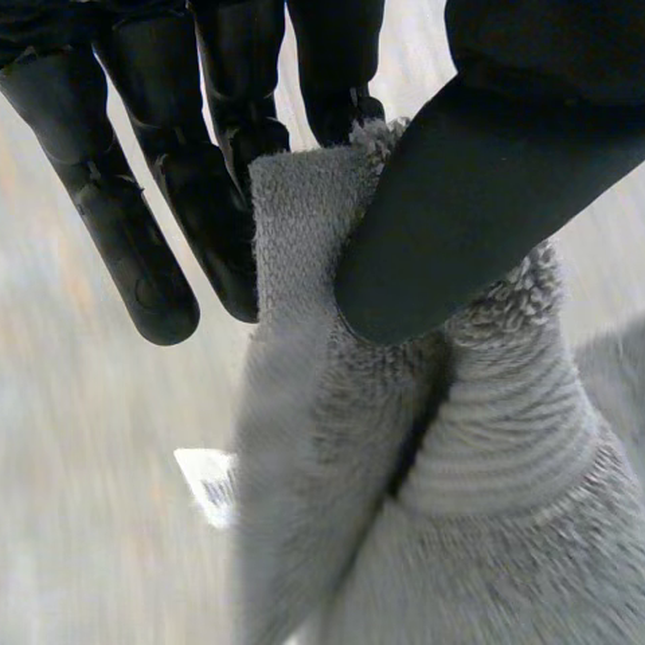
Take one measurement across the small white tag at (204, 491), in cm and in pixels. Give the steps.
Real size ≈ 6.9 cm
Opposite edges: (204, 449), (204, 515)
Size in the image = 515 − 449 = 66 px
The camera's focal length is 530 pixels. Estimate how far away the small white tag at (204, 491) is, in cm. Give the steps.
Depth = focal length × real size ÷ size in the image = 530 × 6.9 ÷ 66 = 55.4 cm
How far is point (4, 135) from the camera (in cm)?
58.8
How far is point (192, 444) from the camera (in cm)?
56.9
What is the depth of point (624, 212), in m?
0.669
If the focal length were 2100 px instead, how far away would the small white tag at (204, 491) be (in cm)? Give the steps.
Depth = focal length × real size ÷ size in the image = 2100 × 6.9 ÷ 66 = 219.5 cm
